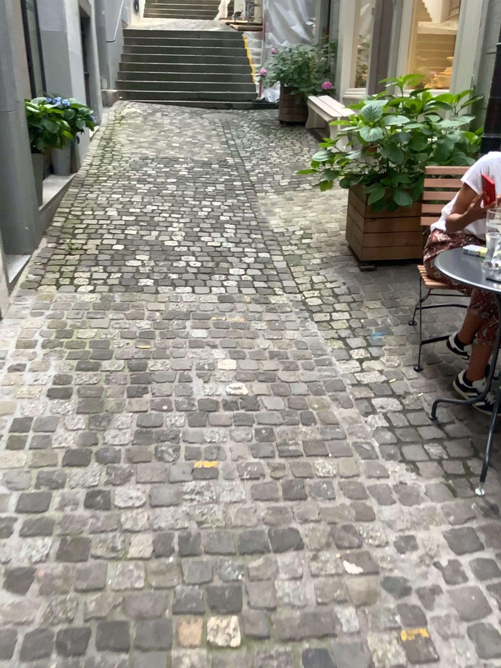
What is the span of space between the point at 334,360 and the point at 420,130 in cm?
158

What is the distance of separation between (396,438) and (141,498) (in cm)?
105

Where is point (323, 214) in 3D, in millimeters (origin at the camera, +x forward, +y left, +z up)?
(4793, -642, 976)

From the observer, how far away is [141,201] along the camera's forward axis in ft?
16.3

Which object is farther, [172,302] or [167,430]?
[172,302]

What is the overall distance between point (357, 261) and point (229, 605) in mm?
2622

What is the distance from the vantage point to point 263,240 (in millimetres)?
4242

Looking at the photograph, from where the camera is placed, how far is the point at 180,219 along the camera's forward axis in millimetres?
4578

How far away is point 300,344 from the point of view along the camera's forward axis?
289 centimetres

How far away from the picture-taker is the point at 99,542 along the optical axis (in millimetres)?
1704

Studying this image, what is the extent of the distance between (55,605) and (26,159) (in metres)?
2.93

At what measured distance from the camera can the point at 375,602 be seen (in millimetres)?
1600

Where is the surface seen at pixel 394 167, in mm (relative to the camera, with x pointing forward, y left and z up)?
(3324, -868, 959)

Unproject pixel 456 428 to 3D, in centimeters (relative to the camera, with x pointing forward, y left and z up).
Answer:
(232, -87, -42)

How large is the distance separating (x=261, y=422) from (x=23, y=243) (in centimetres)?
228

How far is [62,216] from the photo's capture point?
455 cm

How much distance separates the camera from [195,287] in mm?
3467

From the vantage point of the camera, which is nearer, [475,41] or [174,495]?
[174,495]

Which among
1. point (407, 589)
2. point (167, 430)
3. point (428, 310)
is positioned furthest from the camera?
point (428, 310)

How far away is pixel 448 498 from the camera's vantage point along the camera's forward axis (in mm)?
1974

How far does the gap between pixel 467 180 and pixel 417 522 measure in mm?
1391

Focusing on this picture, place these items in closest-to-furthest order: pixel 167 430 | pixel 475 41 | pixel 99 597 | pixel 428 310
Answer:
1. pixel 99 597
2. pixel 167 430
3. pixel 428 310
4. pixel 475 41
